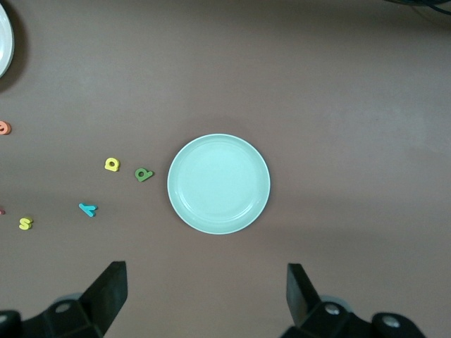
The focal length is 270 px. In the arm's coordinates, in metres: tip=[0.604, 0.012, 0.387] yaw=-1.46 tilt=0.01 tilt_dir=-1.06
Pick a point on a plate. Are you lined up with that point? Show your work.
Plate: pixel (218, 177)
Spot straight below the gripper: (218, 178)
Offset right in the image ≈ 0.001 m
Offset up in the image ≈ 0.001 m
Image right, in the arm's axes = (cos(yaw), sin(yaw)) = (cos(-1.46), sin(-1.46)) = (0.111, -0.994)
Image up, in the arm's axes = (-sin(yaw), cos(yaw)) = (0.994, 0.111)
Move = offset right · image right + offset up · image up = 0.001 · (0.111, -0.994) + 0.001 · (0.994, 0.111) = (0.001, -0.001) m
Target = tip + move = (0.604, 0.012) + (0.001, -0.001) = (0.605, 0.011) m
Distance to move = √(0.001² + (-0.001)²) = 0.001 m
Lined up (within 0.02 m)? 0.001 < 0.02, so yes
